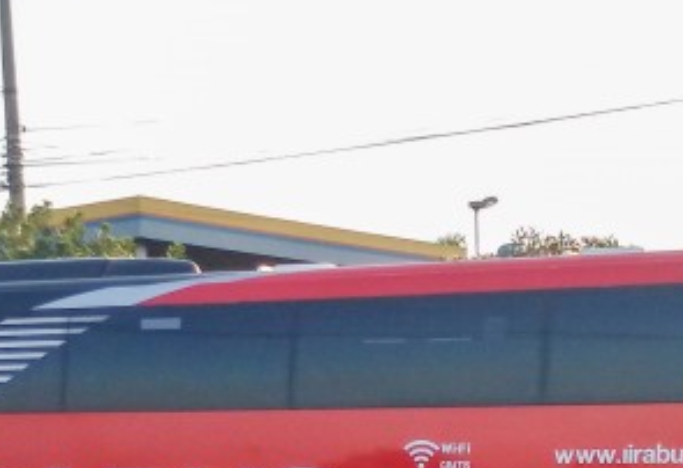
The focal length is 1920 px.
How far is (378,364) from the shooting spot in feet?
52.8

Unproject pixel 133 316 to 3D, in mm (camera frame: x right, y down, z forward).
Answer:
(-1862, 733, 17124)

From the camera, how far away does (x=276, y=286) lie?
16.7 metres

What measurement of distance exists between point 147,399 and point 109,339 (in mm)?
664

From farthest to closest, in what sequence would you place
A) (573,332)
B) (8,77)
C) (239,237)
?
(239,237), (8,77), (573,332)

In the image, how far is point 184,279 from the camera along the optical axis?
680 inches

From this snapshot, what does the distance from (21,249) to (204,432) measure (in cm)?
1310

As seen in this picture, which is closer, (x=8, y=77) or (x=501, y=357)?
(x=501, y=357)

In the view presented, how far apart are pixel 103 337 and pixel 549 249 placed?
30.2m

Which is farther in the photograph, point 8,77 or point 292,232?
point 292,232

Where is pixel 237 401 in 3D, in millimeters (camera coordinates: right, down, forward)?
(-901, 1453, 16599)

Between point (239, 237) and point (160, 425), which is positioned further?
point (239, 237)

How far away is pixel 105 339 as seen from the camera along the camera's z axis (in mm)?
17162

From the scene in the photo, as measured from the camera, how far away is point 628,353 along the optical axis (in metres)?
15.2

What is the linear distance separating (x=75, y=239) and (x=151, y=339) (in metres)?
12.4

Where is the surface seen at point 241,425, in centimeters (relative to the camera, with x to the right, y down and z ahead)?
(-86, 165, 1653)

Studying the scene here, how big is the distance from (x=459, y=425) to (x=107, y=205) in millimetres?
25931

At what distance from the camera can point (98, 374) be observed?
17.2 meters

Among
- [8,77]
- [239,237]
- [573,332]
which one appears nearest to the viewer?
[573,332]

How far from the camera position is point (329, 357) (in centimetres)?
1626

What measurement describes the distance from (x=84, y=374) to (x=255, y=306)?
1.78 metres

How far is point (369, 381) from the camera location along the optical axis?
1608 cm
